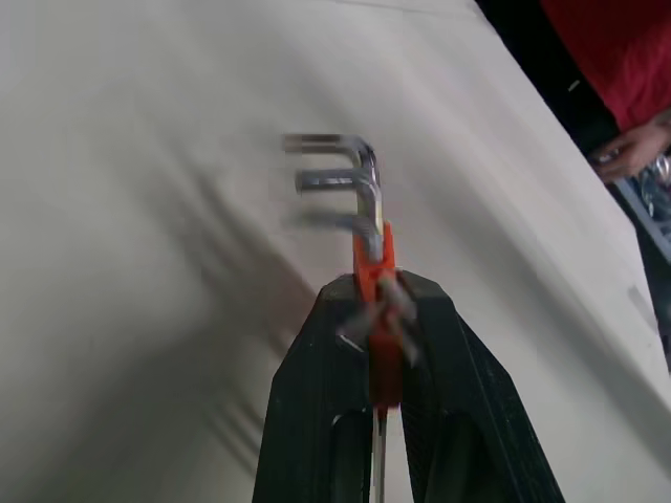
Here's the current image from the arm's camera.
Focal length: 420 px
I need the actual distance from point <375, 83> to point <329, 297>, not the on-screen one. Report lengths in cm. A rough figure will do. Tell me briefly.
Answer: Roughly 17 cm in a straight line.
Find the distance between the holder at <377, 263> and the camera. Report lengths in cm. A rough figure will do. Answer in a sentence.
Answer: Its depth is about 9 cm.
Please report the distance between the lens and point <79, 296>. Report lengths in cm. A rough figure will do. Tell me briefly.
Answer: Estimated at 8 cm.
Compute the norm of the vector from point <397, 285> to point <98, 297>. Report lengths in cm. A rough figure will do. Tell me briefly.
Answer: Close to 6 cm.
